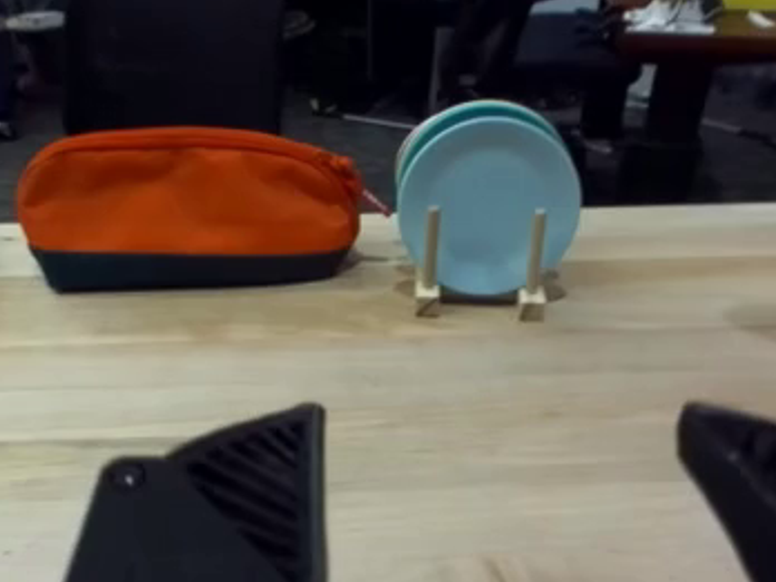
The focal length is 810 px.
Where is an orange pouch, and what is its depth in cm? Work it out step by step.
Location: (159, 206)
Edges: (18, 212), (357, 201)
Size in pixels = √((357 − 18)² + (212 − 201)²) = 339 px
Physical size ≈ 23.4 cm
Distance = focal length × physical size / size in pixels = 810 × 23.4 / 339 = 55.9 cm
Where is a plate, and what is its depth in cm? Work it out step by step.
Location: (491, 170)
Edges: (411, 252), (570, 156)
Size in pixels = √((570 − 411)² + (252 − 156)²) = 186 px
Physical size ≈ 11.4 cm
Distance = focal length × physical size / size in pixels = 810 × 11.4 / 186 = 49.6 cm
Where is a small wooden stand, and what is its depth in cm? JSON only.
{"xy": [427, 277], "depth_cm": 53.3}
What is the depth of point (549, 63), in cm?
215.3
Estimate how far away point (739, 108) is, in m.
3.240
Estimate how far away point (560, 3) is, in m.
2.620
